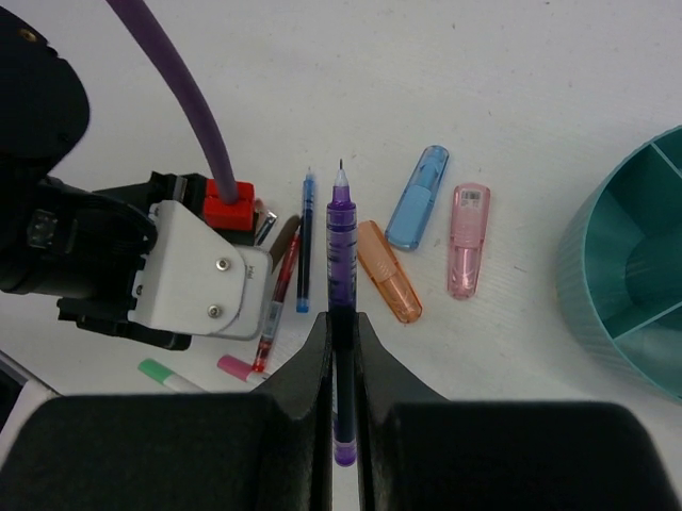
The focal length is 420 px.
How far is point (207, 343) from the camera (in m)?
0.36
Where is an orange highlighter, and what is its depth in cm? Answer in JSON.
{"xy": [379, 263], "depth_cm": 31.8}
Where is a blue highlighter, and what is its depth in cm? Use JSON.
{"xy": [408, 223], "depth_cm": 31.8}
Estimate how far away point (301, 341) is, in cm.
33.8
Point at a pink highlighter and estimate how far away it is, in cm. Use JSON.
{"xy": [472, 197], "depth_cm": 30.8}
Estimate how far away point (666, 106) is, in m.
0.30
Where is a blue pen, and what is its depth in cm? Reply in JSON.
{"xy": [309, 183], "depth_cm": 35.3}
